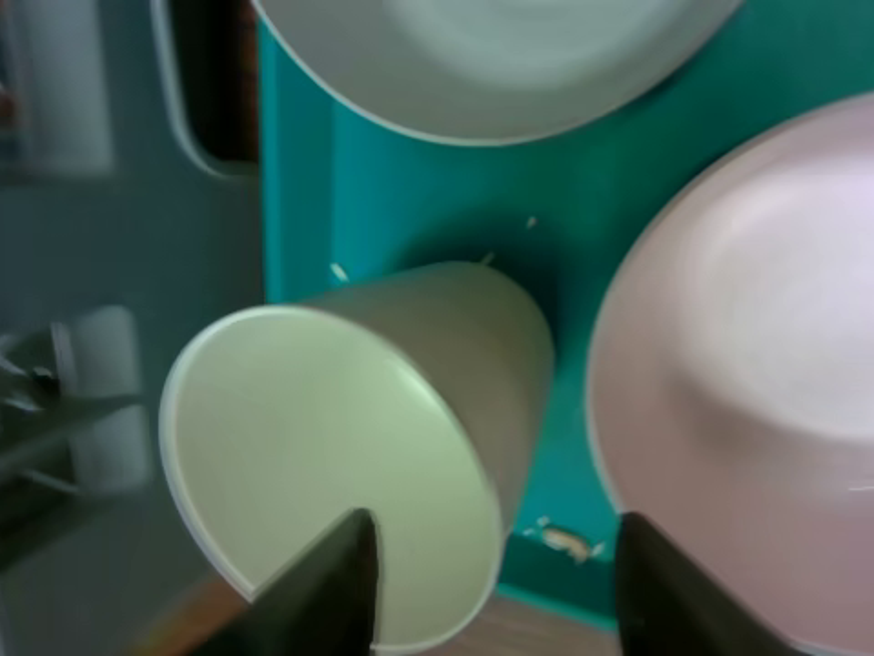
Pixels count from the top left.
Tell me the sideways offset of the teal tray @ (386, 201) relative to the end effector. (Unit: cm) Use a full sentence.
The arm's lateral step to align the jaws with the teal tray @ (386, 201) is 3 centimeters to the left.
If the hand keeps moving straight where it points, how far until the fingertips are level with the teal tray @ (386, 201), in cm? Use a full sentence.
Moving straight along its axis, the tool tip reaches the level of the teal tray @ (386, 201) after 11 centimeters.
